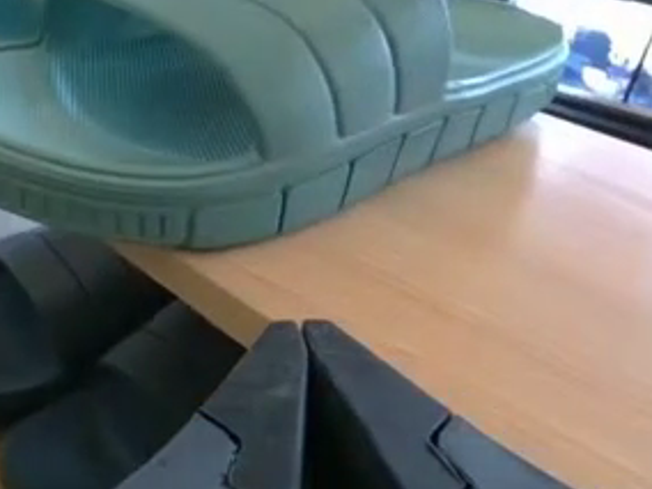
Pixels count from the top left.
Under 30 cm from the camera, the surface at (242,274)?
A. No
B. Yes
B.
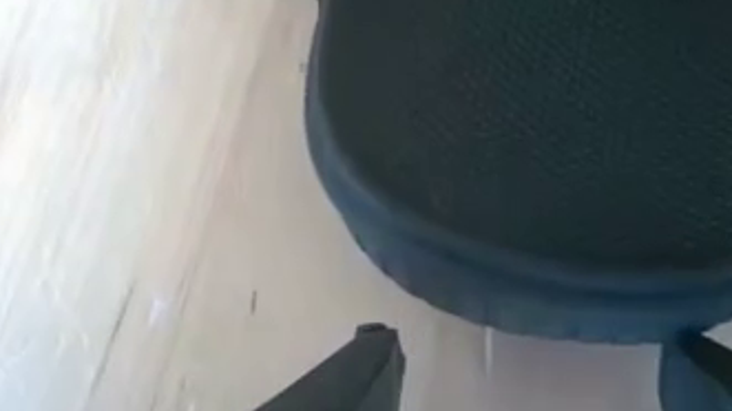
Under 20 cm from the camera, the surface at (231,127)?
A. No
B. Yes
B.
